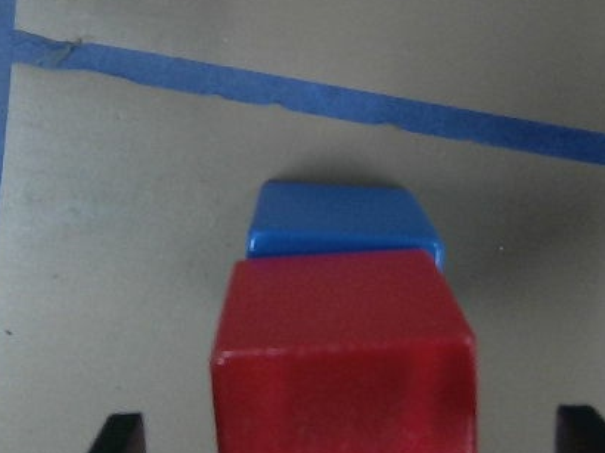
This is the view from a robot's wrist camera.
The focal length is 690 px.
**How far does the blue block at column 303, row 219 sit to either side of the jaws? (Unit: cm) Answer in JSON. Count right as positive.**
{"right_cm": -1}

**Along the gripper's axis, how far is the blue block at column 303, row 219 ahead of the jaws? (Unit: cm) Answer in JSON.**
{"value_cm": 3}

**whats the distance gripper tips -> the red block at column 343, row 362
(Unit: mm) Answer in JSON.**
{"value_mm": 40}

